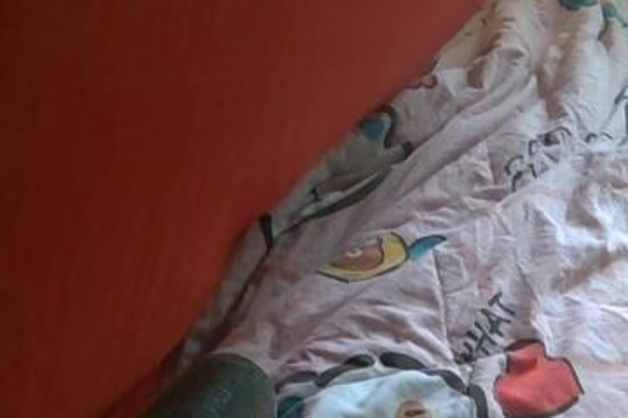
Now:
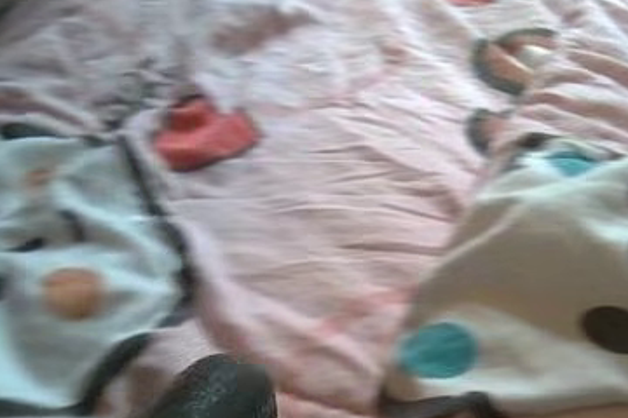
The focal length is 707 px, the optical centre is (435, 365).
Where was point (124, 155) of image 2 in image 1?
[476, 404]
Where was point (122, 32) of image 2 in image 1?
[480, 265]
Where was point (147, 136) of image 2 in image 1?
[493, 384]
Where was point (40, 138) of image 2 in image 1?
[414, 371]
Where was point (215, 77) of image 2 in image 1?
[547, 317]
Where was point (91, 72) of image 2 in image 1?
[453, 303]
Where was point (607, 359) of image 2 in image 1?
out of view
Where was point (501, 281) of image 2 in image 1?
out of view
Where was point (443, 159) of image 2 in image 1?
out of view
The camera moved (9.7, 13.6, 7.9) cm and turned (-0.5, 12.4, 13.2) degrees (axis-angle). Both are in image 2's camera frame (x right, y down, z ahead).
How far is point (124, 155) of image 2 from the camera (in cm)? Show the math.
Match in image 1: (476, 404)
Lens distortion: small
With the camera's turn undone = (476, 404) rotated by (0.5, -12.4, -13.2) degrees = (331, 405)
Shift in y = 405 - 155 = 250 px
Pixels from centre = 405 - 365 = 40 px
Depth = (focal length * move down - pixels from centre * move ahead) / shift = (707 * 13.6 - 40 * 7.9) / 250 = (9615.2 - 316) / 250 = 9299.2 / 250 = 37.2 cm
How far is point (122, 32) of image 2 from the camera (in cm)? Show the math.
Match in image 1: (480, 265)
Lens distortion: small
With the camera's turn undone = (480, 265) rotated by (0.5, -12.4, -13.2) degrees = (302, 267)
Shift in y = 267 - 32 = 235 px
Pixels from centre = 267 - 365 = -98 px
Depth = (focal length * move down - pixels from centre * move ahead) / shift = (707 * 13.6 - (-98) * 7.9) / 235 = (9615.2 - (-774.2)) / 235 = 10389.4 / 235 = 44.2 cm
